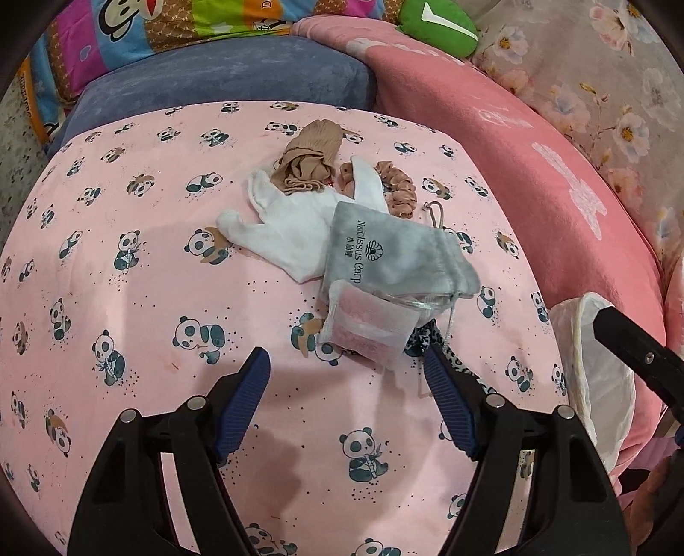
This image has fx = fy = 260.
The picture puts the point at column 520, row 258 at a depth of 24.8 cm.
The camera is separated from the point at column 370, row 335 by 13.6 cm.
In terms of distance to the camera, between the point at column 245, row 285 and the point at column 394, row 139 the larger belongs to the point at column 394, row 139.
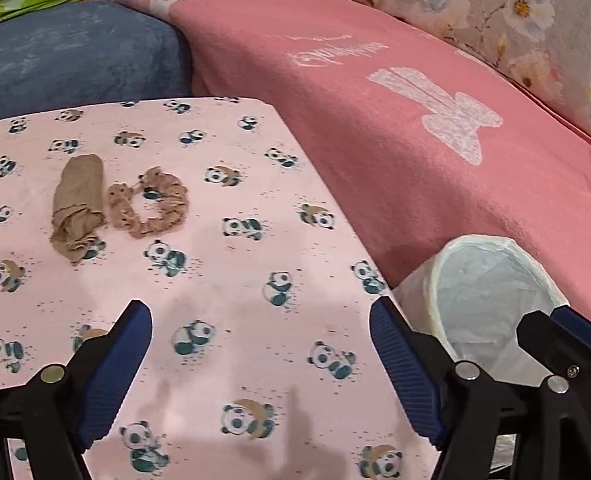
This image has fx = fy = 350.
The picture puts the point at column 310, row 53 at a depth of 48.5 cm.
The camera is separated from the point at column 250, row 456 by 19.1 cm.
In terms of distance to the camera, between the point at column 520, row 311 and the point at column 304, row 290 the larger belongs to the point at column 520, row 311.
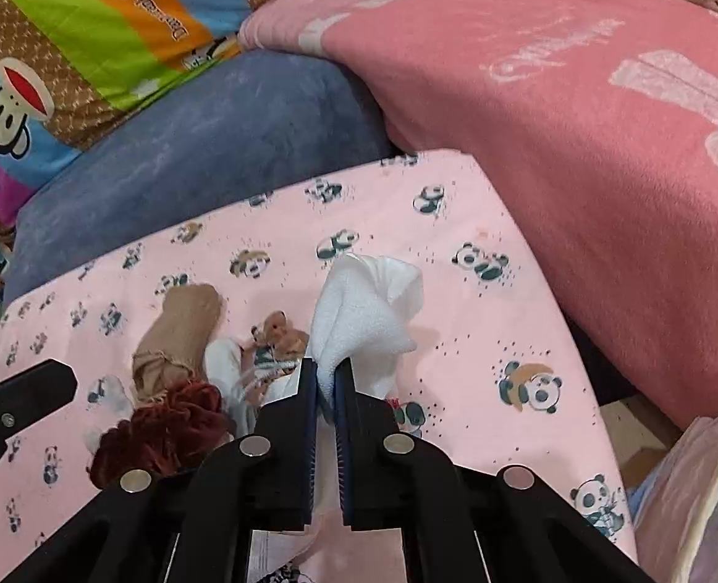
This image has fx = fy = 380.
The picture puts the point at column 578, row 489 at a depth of 14.6 cm.
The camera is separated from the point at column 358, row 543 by 16.0 cm.
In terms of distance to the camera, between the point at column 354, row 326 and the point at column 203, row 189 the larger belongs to the point at column 203, row 189.
